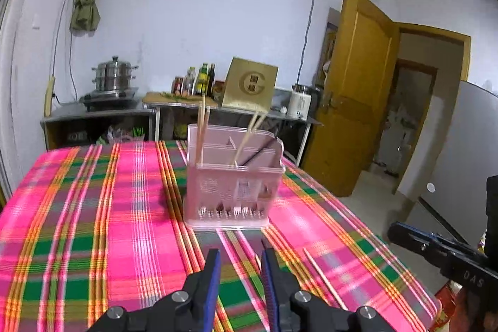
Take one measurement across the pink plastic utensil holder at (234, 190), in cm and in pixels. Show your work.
Real size ≈ 17.1 cm
Edge pixels: (232, 228), (238, 128)
Size in pixels = √((238 − 232)² + (228 − 128)²) = 100 px
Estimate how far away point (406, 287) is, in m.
0.288
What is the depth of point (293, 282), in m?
0.087
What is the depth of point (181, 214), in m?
0.360
